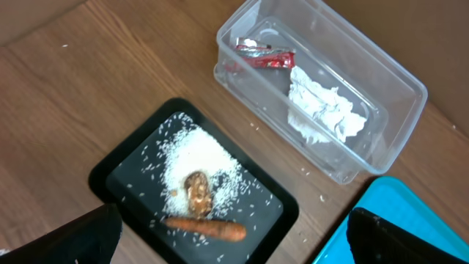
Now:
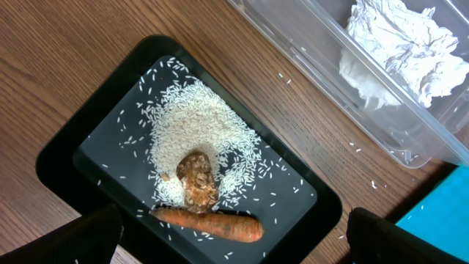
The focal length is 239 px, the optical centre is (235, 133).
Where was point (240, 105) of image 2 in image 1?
[227, 142]
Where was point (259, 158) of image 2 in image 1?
[240, 179]
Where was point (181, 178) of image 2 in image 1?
[188, 188]
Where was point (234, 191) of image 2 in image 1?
[224, 203]
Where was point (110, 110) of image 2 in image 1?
[137, 146]
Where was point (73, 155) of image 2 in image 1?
[107, 177]
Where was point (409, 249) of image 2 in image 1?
on the gripper
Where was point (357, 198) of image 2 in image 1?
[312, 209]
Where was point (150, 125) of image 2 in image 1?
[165, 156]
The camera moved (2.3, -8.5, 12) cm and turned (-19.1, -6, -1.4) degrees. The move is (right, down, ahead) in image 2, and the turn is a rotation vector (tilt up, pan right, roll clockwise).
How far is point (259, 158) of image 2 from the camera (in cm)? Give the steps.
In image 1: (240, 179)
Lens distortion: small
Without the rotation = (240, 179) rotated by (19.1, 6, 1.4) degrees = (265, 99)
Parallax in y = 99 - 158 = -59 px
Pixels from centre = 99 - 133 = -34 px
Depth = (focal length × move down - pixels from centre × move ahead) / parallax = (239 × (-8.5) - (-34) × 12) / (-59) = (-2031.5 - (-408)) / (-59) = -1623.5 / (-59) = 27.5 cm
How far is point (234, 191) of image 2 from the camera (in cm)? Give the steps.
In image 1: (224, 203)
Lens distortion: small
Without the rotation = (224, 203) rotated by (19.1, 6, 1.4) degrees = (249, 121)
Parallax in y = 121 - 191 = -70 px
Pixels from centre = 121 - 133 = -12 px
Depth = (focal length × move down - pixels from centre × move ahead) / parallax = (239 × (-8.5) - (-12) × 12) / (-70) = (-2031.5 - (-144)) / (-70) = -1887.5 / (-70) = 27.0 cm
